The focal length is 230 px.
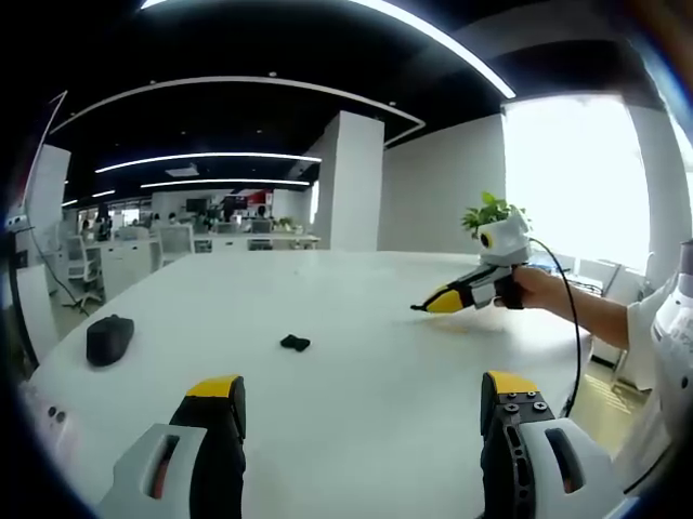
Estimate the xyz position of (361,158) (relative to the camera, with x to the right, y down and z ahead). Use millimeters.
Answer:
(81, -1853, 3462)

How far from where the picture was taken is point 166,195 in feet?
14.672

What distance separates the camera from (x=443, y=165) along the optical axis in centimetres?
296.4

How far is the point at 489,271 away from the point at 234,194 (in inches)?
246.69

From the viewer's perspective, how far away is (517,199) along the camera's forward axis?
202.6 cm

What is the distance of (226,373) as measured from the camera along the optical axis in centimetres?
18.0

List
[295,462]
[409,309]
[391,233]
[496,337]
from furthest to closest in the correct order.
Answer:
[391,233] → [409,309] → [496,337] → [295,462]

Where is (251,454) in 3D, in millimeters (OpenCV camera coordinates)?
(-67, 119, 100)

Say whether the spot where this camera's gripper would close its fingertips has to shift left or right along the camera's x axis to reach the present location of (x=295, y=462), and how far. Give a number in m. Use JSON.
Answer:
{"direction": "left", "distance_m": 0.036}

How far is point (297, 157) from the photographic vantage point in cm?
466.9

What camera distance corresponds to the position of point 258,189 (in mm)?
5351

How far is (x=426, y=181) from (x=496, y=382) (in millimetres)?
3722

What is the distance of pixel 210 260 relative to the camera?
0.760 metres

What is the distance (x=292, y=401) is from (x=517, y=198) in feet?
9.133

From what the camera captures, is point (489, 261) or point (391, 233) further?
point (391, 233)

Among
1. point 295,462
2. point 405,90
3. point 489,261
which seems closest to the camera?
point 295,462

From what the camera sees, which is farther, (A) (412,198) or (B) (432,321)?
(A) (412,198)

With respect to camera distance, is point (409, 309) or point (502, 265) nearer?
point (502, 265)

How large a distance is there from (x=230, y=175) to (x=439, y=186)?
16.436ft

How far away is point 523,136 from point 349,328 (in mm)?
2887

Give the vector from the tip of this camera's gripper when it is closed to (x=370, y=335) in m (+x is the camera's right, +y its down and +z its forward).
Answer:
(0.022, 0.035, 0.170)

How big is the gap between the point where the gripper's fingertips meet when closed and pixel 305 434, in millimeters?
73

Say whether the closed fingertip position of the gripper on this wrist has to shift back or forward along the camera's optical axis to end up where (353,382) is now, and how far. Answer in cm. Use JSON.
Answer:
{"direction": "forward", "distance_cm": 7.2}

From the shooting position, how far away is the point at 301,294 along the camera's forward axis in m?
0.445

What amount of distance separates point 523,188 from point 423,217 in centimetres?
172.7

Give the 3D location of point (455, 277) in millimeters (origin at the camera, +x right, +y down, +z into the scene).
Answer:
(328, 22, 711)

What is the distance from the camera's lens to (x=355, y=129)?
10.755 ft
